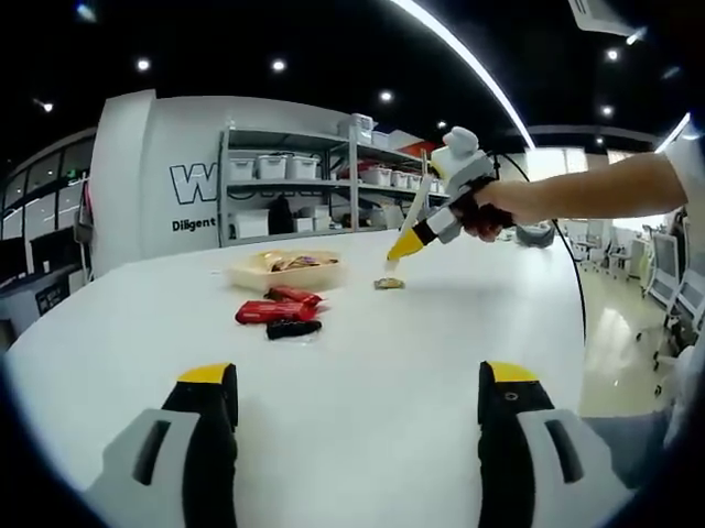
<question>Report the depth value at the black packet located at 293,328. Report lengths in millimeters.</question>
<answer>I'd estimate 194mm.</answer>
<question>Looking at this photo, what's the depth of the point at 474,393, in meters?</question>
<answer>That's 0.113m.</answer>
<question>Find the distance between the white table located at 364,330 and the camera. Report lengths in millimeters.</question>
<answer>The camera is 210mm from the white table located at 364,330.</answer>
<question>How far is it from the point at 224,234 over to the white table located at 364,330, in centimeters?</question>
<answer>Roughly 210.7cm.</answer>
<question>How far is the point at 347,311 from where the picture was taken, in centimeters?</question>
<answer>It's about 25.5cm away.</answer>
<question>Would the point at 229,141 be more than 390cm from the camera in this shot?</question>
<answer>no</answer>
